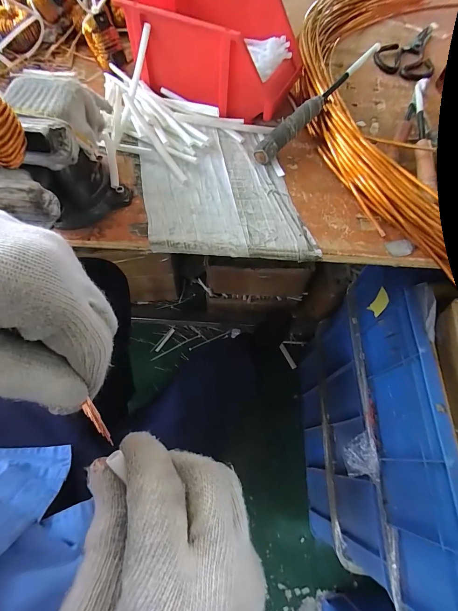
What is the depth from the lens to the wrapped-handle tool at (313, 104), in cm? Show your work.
Edges: (376, 43), (258, 163)
Physical span parallel to the image plane: about 25.1 cm
Span in the image = sqrt((376 - 258)^2 + (163 - 43)^2) = 168 px
Focal length: about 300 px
Distance = focal length * physical span / span in the image = 300 * 25.1 / 168 = 44.8 cm
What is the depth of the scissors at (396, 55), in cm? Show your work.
Edges: (374, 62), (432, 62)
Physical span parallel to the image plane: about 11.5 cm
Span in the image = 432 - 374 = 58 px
Distance = focal length * physical span / span in the image = 300 * 11.5 / 58 = 59.5 cm
